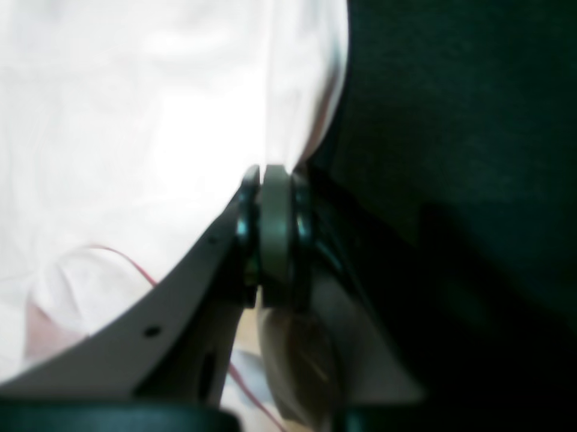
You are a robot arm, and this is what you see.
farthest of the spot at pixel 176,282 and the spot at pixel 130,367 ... spot at pixel 176,282
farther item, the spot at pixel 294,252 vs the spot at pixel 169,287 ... spot at pixel 294,252
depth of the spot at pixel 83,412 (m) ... 0.038
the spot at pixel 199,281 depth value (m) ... 0.070
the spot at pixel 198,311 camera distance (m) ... 0.063
